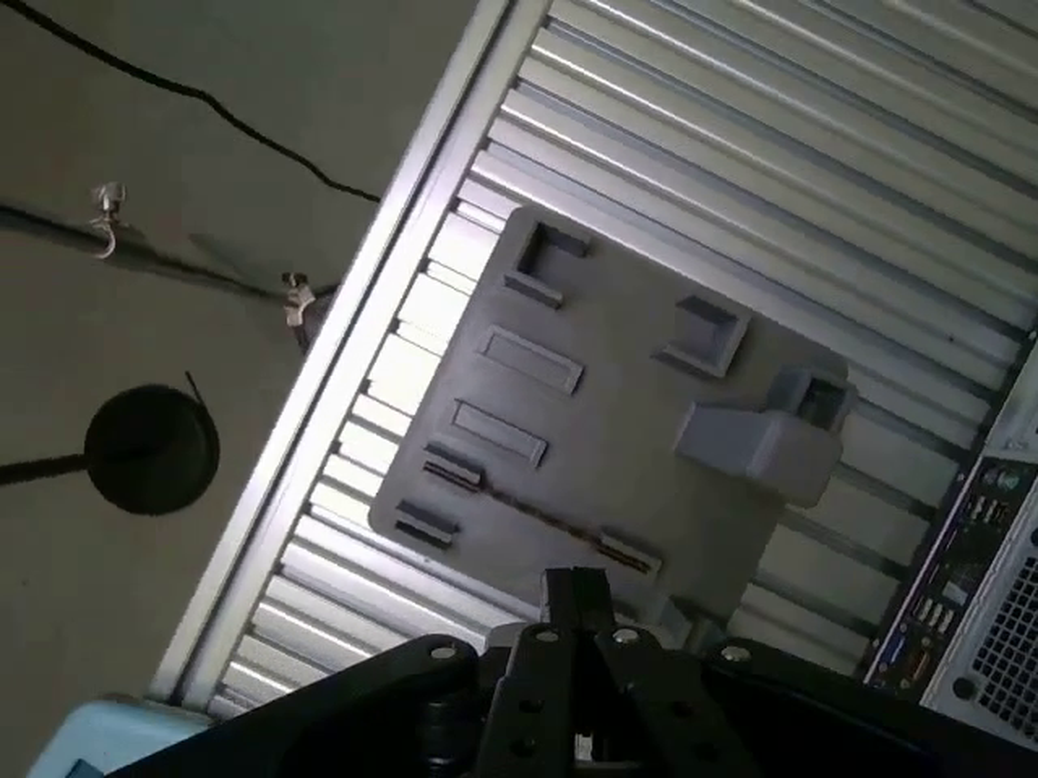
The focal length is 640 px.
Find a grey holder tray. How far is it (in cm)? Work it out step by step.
Position in the image: (539, 462)
Endpoints: (441, 361), (776, 521)
Size in the image = √((776 − 441)² + (521 − 361)²) = 371 px
True size ≈ 21.6 cm
Depth = focal length × true size / size in the image = 640 × 21.6 / 371 = 37.3 cm
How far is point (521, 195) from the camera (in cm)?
37.3
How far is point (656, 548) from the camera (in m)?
0.370
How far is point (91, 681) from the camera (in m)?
1.198
